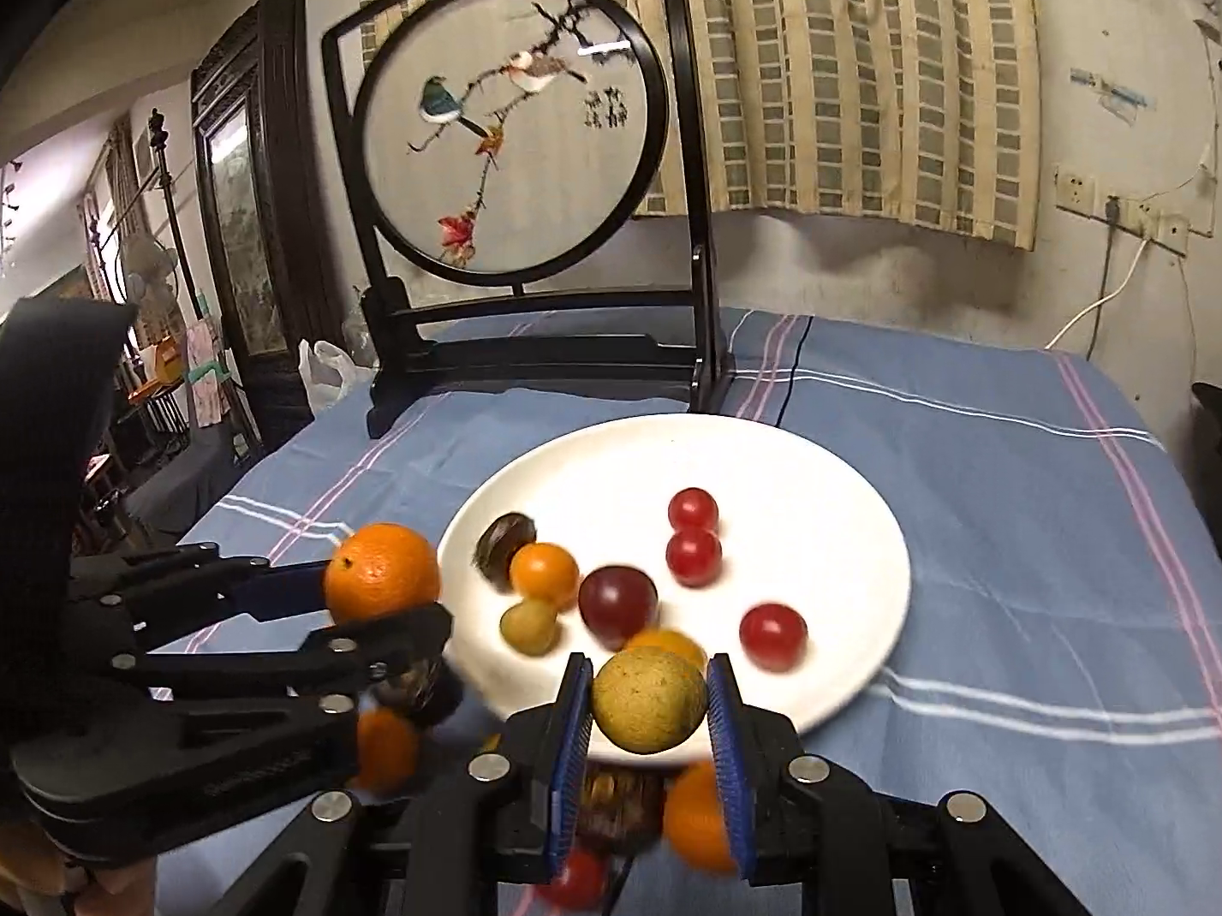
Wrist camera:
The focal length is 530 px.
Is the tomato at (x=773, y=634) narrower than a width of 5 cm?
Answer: Yes
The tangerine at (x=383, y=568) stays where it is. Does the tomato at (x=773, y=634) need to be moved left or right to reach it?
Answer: Left
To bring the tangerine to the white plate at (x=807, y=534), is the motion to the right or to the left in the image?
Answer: Right
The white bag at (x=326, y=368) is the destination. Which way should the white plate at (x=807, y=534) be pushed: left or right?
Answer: Left
